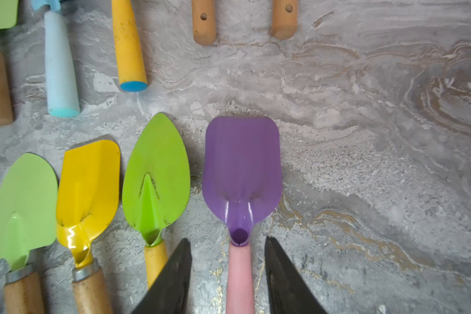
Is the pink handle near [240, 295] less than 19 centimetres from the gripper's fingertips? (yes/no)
Yes.
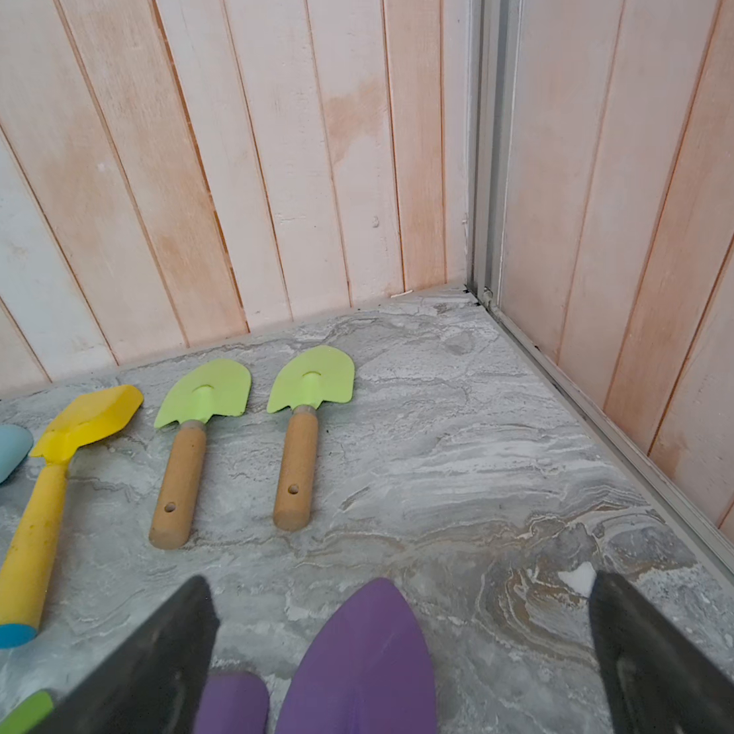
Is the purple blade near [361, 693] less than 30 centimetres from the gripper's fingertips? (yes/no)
Yes.
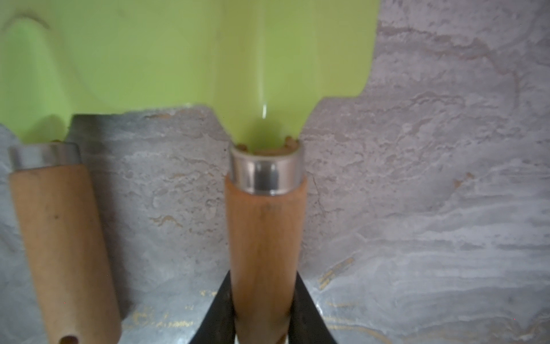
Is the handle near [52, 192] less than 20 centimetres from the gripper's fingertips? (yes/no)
Yes.
